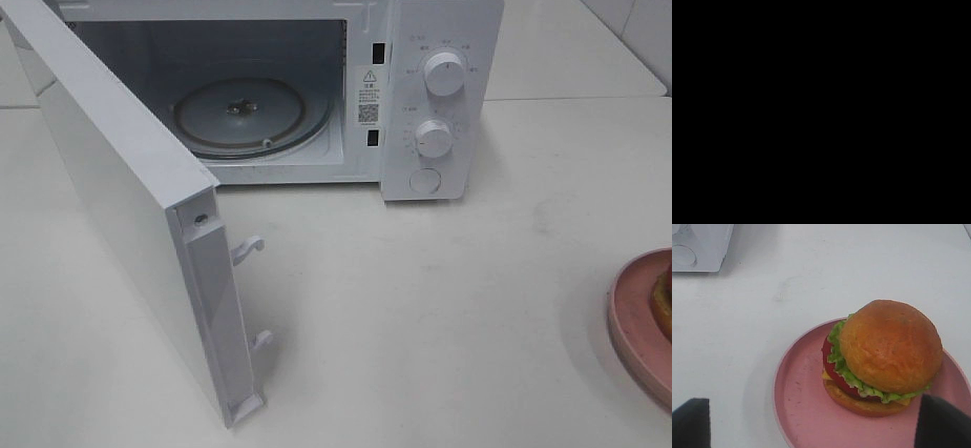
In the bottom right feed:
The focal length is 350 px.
Looking at the wrist camera feed, what's the up/down separation between the round pink plate located at (870,446) and the gripper's pointing line?
Answer: down: 16.6 cm
How far left/right must the TCP travel to sit in line with the round pink plate located at (870,446)?
Answer: right: 6.2 cm
lateral delta fingertips to the tall burger located at (885,357)
Answer: right: 6.9 cm
Give me the range from the camera to the tall burger located at (885,357).
Answer: about 32.2 cm
